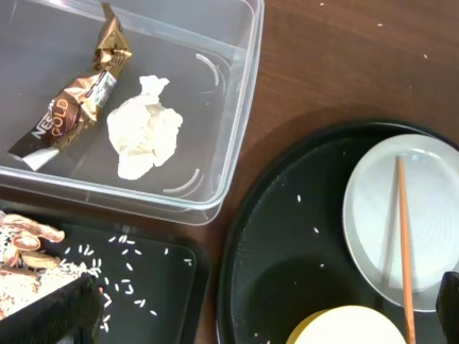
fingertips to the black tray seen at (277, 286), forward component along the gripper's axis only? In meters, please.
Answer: Roughly 0.180 m.
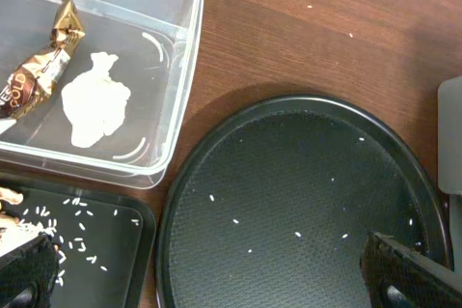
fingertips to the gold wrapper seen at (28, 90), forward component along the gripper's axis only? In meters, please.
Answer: Roughly 0.211 m.
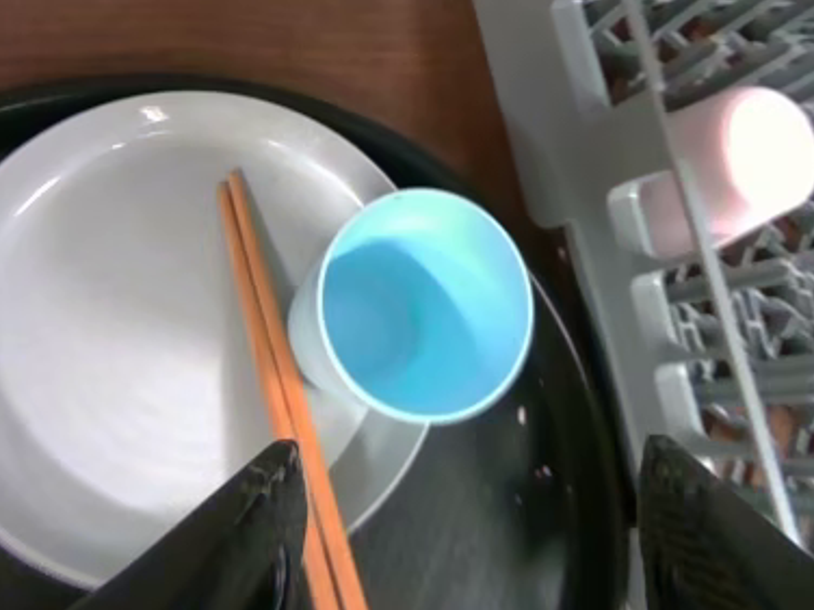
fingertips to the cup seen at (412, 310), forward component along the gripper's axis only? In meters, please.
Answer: Roughly 0.164 m.
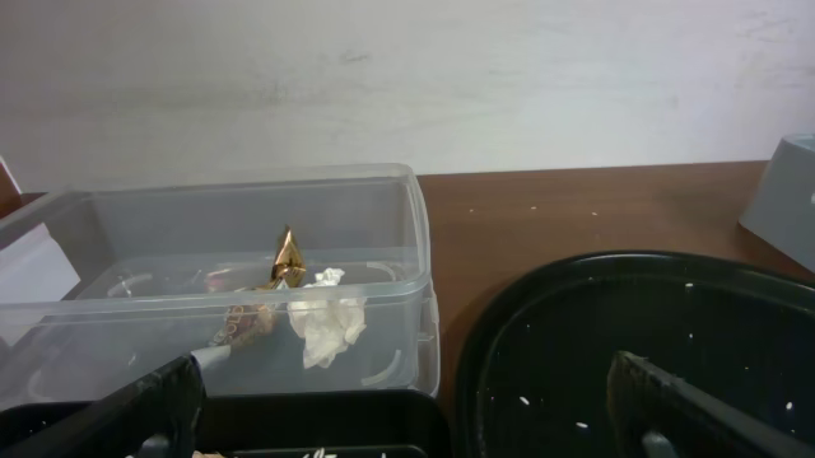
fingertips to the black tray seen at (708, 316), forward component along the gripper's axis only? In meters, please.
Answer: Roughly 0.205 m.
